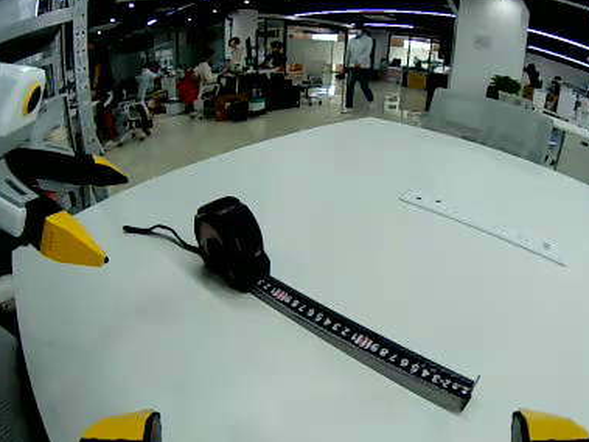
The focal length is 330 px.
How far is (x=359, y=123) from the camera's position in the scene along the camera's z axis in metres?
1.083

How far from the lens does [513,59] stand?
381.0cm

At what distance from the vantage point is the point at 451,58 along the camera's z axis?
4.447 metres

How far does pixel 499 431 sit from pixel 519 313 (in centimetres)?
15.5

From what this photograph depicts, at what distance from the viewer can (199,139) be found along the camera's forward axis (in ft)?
12.089

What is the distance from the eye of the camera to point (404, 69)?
4.975 m

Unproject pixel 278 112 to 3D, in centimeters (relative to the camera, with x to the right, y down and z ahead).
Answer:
(-26.5, -162.9, 476.8)

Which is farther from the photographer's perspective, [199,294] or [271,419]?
[199,294]

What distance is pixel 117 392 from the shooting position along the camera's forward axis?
0.743 ft

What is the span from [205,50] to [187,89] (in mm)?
1435

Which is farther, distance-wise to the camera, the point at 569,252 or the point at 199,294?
the point at 569,252

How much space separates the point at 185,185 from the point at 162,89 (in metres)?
5.491

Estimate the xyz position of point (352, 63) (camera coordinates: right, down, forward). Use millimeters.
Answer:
(860, -2649, 4960)

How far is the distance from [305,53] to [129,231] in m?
5.926

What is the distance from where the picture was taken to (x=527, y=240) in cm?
41.2

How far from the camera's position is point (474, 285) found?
33.2 centimetres

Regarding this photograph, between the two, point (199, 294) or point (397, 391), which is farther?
point (199, 294)

